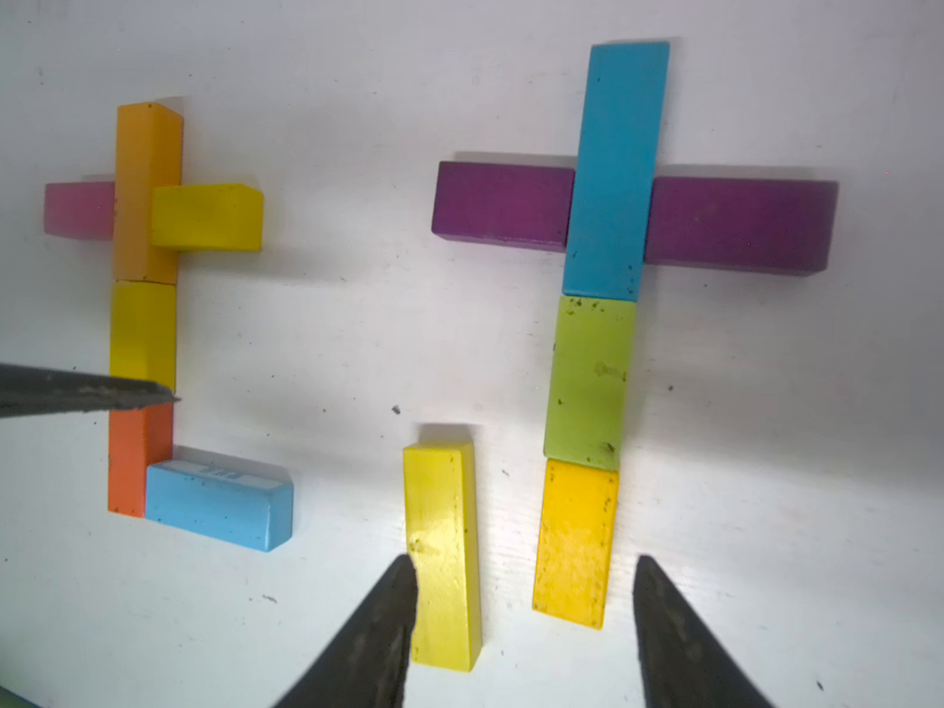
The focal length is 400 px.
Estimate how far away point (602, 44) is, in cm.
15.2
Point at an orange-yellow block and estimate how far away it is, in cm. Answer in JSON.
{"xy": [150, 126], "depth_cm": 21.3}
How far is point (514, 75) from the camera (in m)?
0.175
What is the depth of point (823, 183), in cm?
13.4
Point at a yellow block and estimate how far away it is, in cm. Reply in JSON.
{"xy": [437, 465], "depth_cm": 17.3}
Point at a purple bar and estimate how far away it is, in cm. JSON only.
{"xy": [504, 205], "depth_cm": 16.3}
